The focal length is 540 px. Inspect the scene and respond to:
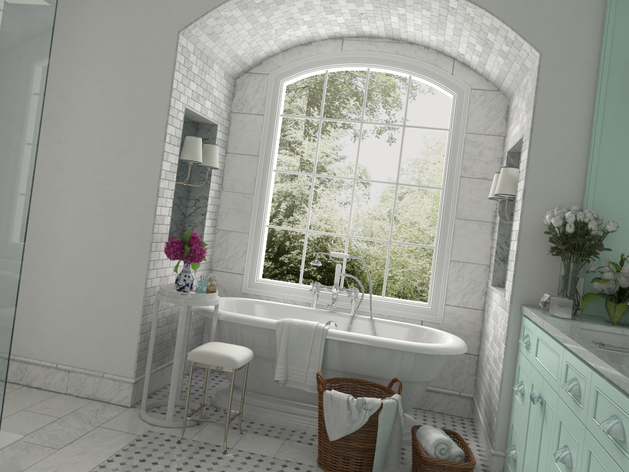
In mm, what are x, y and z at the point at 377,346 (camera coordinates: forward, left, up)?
(3701, -428, -905)

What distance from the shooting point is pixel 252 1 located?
403 centimetres

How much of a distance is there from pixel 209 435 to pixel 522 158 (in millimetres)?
2791

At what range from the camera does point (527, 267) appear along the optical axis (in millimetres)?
3446

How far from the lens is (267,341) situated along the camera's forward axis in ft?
12.9

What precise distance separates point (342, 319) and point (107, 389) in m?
1.89

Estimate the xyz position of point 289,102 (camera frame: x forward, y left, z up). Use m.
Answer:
(10.34, 0.47, 2.10)

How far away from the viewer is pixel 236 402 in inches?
160

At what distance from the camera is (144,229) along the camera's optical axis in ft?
13.0

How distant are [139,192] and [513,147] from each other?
2.84 m

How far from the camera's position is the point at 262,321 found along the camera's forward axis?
388cm

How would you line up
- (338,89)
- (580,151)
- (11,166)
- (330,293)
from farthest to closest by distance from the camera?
(338,89), (330,293), (580,151), (11,166)

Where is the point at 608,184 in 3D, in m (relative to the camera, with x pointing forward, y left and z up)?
(3.32, -1.79, 0.18)

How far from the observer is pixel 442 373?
15.4 ft

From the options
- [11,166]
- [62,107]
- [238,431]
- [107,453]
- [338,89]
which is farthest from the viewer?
[338,89]

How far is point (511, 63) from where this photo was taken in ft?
13.1

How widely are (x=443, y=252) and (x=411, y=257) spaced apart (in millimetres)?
5121

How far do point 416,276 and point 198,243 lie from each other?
6.51 m

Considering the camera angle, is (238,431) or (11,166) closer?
(11,166)

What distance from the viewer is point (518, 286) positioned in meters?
3.45

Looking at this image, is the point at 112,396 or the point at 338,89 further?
the point at 338,89

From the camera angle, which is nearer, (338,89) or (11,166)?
(11,166)

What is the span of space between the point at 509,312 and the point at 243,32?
2.95 metres
